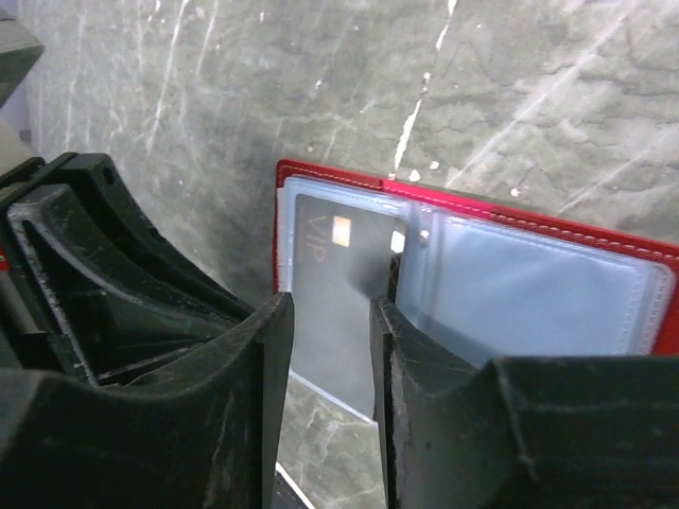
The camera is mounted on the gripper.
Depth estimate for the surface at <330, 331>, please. Its depth is about 176 mm.
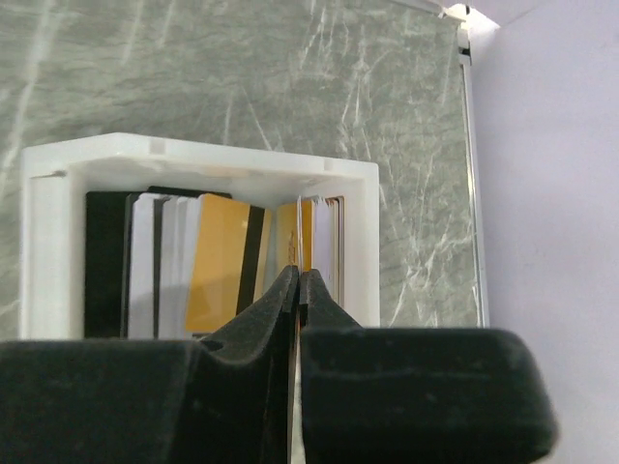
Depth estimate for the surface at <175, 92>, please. Its depth is about 249 mm.
